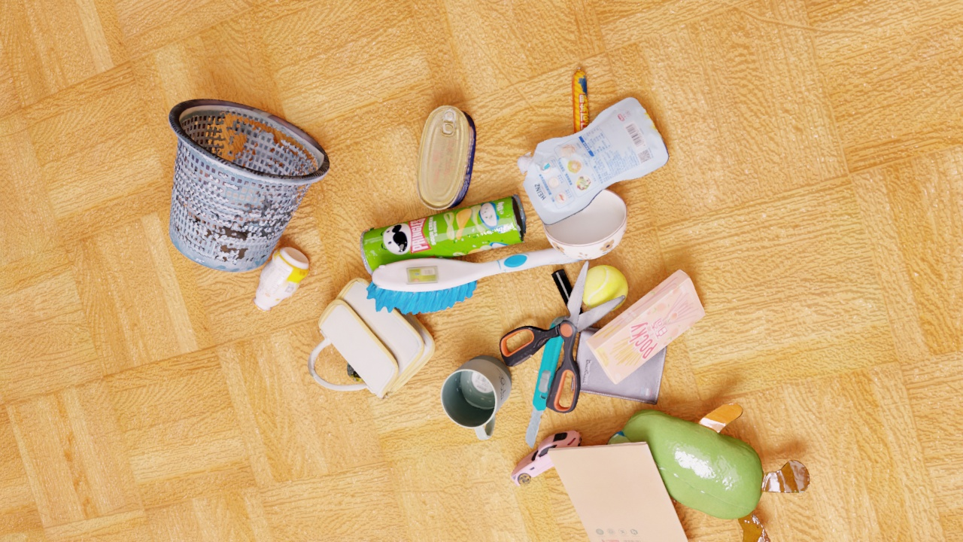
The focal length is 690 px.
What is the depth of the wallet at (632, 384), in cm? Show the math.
Edge pixels: (576, 358), (662, 372)
Real span ≈ 12.3 cm
Span in pixels = √((662 - 576)² + (372 - 358)²) = 87 px
Depth = focal length · real span / span in pixels = 690 · 12.3 / 87 = 97.6 cm
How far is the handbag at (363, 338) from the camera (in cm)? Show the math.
Edge pixels: (321, 314), (409, 379)
Real span ≈ 16.5 cm
Span in pixels = √((409 - 321)² + (379 - 314)²) = 109 px
Depth = focal length · real span / span in pixels = 690 · 16.5 / 109 = 104.4 cm
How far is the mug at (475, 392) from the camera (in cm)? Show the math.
Edge pixels: (490, 356), (459, 425)
Real span ≈ 11.0 cm
Span in pixels = √((490 - 459)² + (425 - 356)²) = 76 px
Depth = focal length · real span / span in pixels = 690 · 11.0 / 76 = 99.9 cm
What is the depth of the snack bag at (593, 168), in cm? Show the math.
Edge pixels: (527, 195), (654, 127)
Real span ≈ 19.4 cm
Span in pixels = √((654 - 527)² + (195 - 127)²) = 144 px
Depth = focal length · real span / span in pixels = 690 · 19.4 / 144 = 93.0 cm
